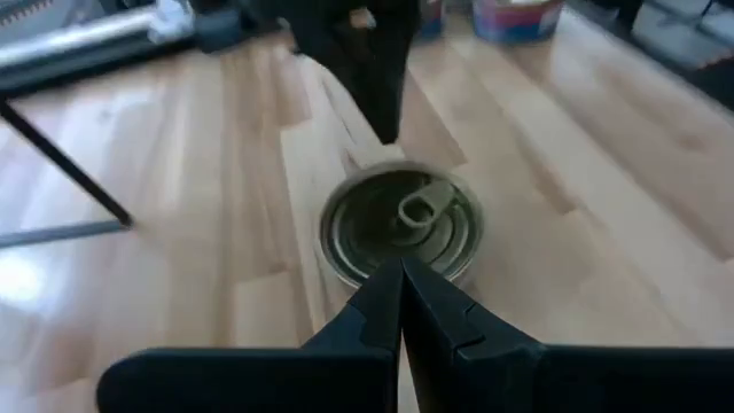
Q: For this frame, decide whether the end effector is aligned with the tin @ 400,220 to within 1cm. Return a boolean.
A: False
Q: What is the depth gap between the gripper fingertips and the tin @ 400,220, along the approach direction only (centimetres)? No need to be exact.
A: 10cm.
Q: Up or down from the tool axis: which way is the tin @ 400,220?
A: Down.
